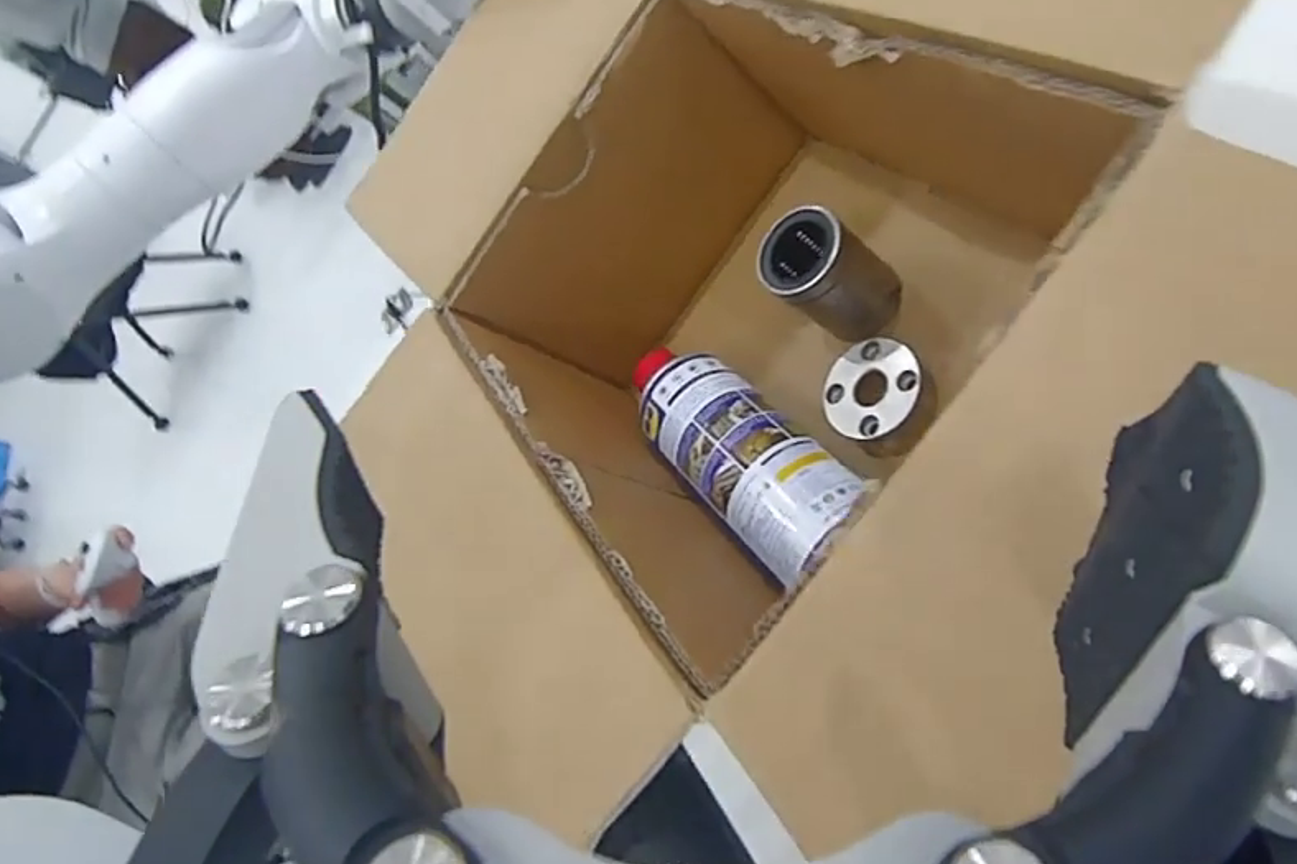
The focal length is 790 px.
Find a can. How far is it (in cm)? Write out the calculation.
Pixel: (748, 463)
Edge pixels: (698, 499), (773, 411)
Span in pixels = sqrt((773 - 698)**2 + (499 - 411)**2) = 116 px
True span ~ 6.0 cm
Distance = focal length * true span / span in pixels = 790 * 6.0 / 116 = 40.9 cm
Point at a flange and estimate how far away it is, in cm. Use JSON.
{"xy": [873, 394], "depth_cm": 42.4}
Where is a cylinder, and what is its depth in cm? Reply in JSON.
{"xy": [830, 275], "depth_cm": 39.9}
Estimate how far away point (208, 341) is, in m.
2.934
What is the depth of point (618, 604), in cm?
28.5
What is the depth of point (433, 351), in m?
0.438
